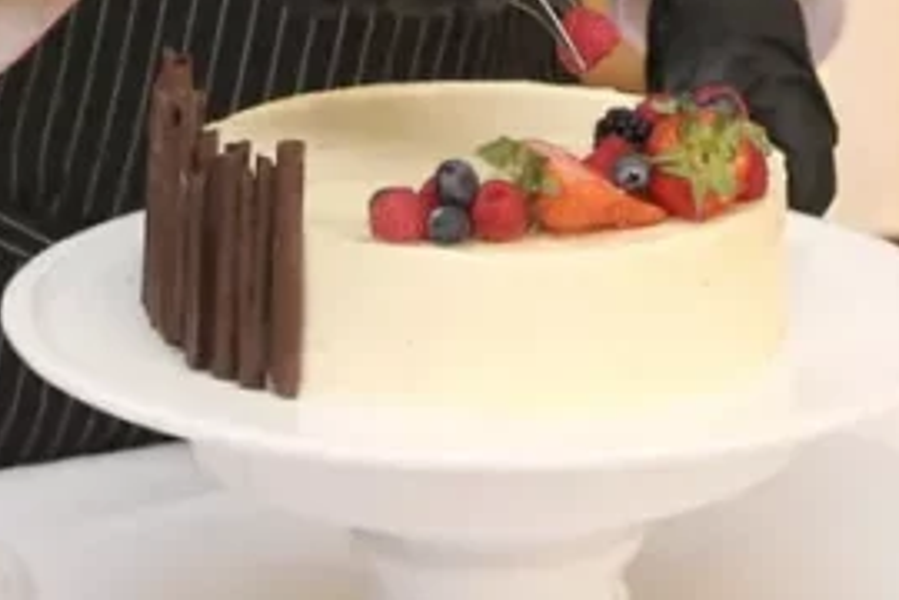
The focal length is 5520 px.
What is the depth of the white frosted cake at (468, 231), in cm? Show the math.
Edges: (144, 223), (780, 267)
Real span ≈ 20.7 cm
Span in pixels = √((780 − 144)² + (267 − 223)²) = 638 px
Depth = focal length × real span ÷ span in pixels = 5520 × 20.7 ÷ 638 = 179.1 cm
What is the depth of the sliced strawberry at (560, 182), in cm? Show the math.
Edges: (480, 148), (653, 227)
Real span ≈ 6.3 cm
Span in pixels = √((653 − 480)² + (227 − 148)²) = 190 px
Depth = focal length × real span ÷ span in pixels = 5520 × 6.3 ÷ 190 = 183.0 cm
